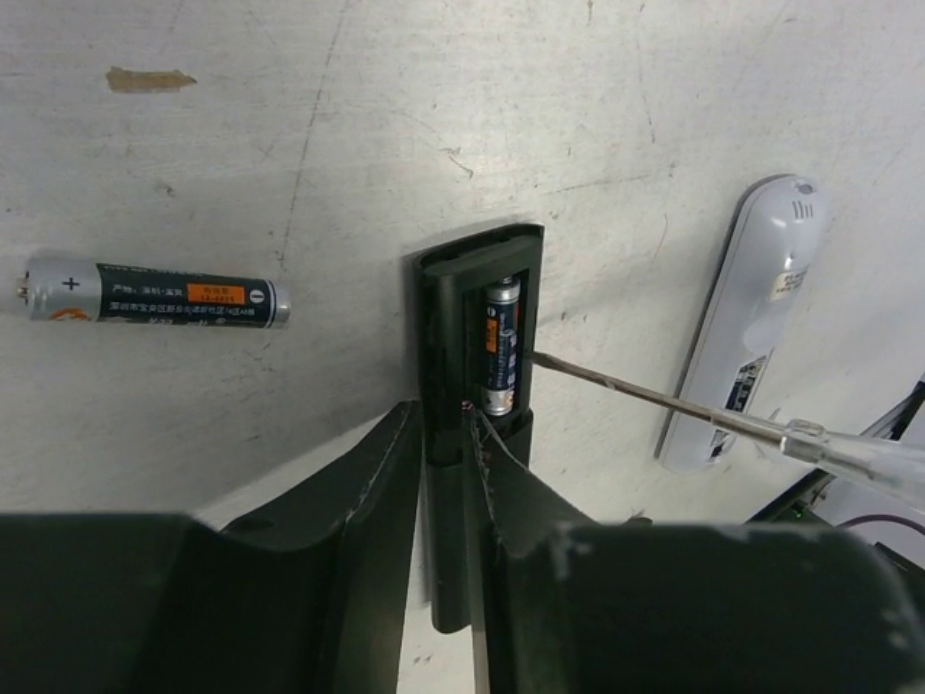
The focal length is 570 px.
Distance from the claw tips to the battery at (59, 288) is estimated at 0.088m.
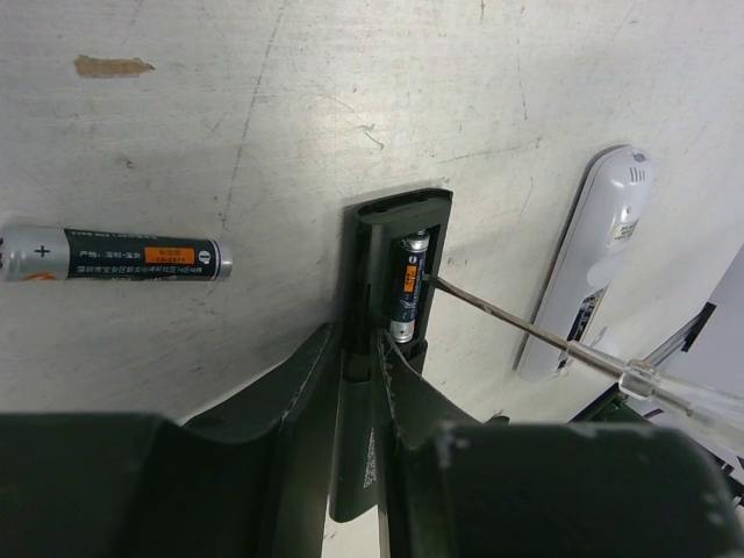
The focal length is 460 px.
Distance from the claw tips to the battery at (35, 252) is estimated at 0.091m.
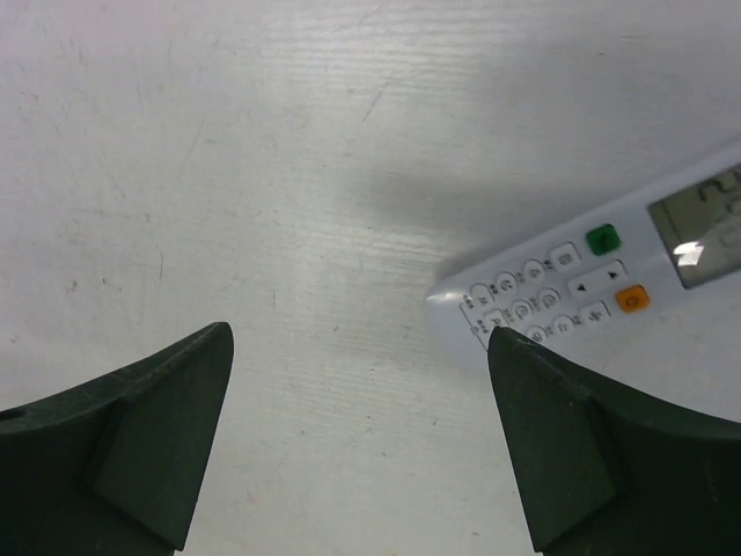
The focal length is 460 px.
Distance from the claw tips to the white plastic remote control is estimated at 0.101m.
